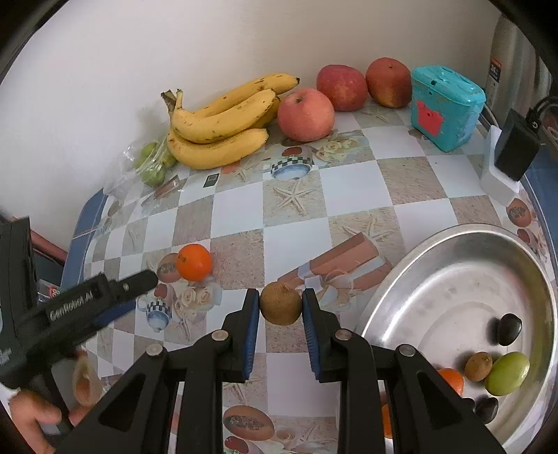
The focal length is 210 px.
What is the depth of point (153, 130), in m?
0.357
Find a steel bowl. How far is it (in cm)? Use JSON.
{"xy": [453, 251], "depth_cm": 13.3}
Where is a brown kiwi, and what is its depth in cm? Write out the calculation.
Location: (281, 303)
Edges: (280, 282), (280, 325)
Span in the image = 325 - 282 = 43 px
Real span ≈ 2.5 cm
Distance from the camera = focal length * real span / span in the image = 210 * 2.5 / 43 = 12.2 cm
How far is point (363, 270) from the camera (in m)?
0.174
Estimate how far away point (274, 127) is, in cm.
29.3
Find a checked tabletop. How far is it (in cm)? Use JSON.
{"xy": [352, 182], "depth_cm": 21.0}
